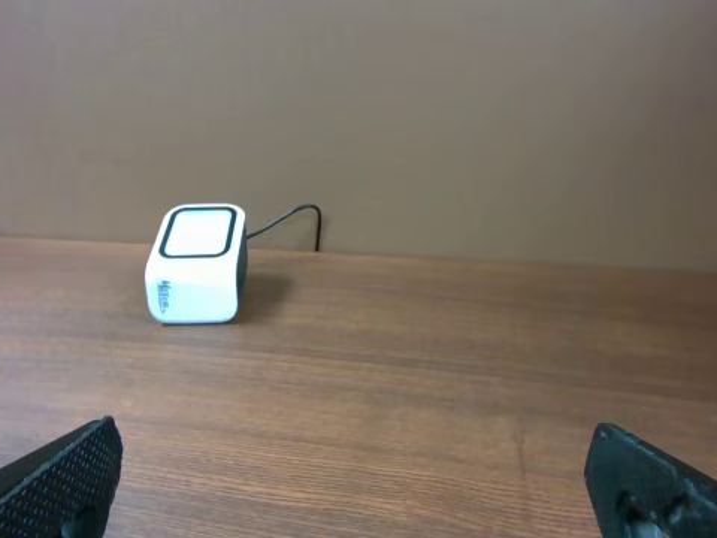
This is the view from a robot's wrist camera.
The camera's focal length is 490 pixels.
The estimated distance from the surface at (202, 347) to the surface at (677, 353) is 437 millimetres.
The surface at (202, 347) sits 447 millimetres from the camera.
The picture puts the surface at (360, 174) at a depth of 598 millimetres.
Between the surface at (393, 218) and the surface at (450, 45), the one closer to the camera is the surface at (450, 45).
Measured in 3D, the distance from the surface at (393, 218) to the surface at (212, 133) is 249 millimetres.
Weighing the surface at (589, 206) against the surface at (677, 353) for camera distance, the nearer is the surface at (677, 353).
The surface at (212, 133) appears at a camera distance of 598 millimetres.
